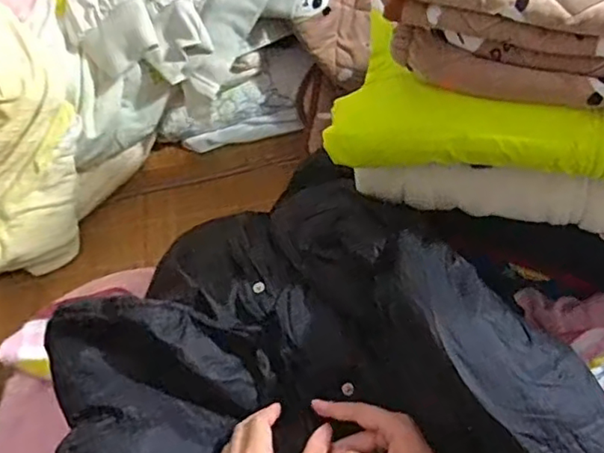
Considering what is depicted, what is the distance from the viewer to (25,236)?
81.7 cm

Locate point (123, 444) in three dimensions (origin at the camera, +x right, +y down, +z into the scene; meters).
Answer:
(-0.132, 0.169, 0.504)

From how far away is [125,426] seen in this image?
1.684ft

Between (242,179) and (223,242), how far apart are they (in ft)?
0.769

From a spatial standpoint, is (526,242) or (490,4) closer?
(490,4)

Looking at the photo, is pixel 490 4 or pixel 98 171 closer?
pixel 490 4

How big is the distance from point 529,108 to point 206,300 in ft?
1.186

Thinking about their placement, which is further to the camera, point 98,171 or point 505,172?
point 98,171

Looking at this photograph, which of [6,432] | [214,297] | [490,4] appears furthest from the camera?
[6,432]

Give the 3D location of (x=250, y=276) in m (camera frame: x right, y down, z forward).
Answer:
(-0.048, 0.051, 0.640)

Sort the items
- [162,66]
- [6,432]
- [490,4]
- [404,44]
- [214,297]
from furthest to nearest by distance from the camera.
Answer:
[162,66]
[6,432]
[214,297]
[404,44]
[490,4]

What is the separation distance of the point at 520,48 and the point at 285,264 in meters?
0.324

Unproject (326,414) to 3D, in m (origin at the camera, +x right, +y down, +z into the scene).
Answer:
(0.024, 0.160, 0.514)

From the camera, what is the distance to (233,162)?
3.059 ft

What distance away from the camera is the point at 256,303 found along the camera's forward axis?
2.021ft

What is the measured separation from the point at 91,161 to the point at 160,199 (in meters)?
0.101

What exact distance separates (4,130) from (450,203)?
50.5cm

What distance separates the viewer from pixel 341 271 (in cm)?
57.9

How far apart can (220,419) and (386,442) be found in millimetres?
156

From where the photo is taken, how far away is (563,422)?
0.415 metres

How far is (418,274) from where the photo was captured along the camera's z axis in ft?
1.604

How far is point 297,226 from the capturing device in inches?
25.25

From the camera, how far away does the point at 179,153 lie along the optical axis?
0.970m
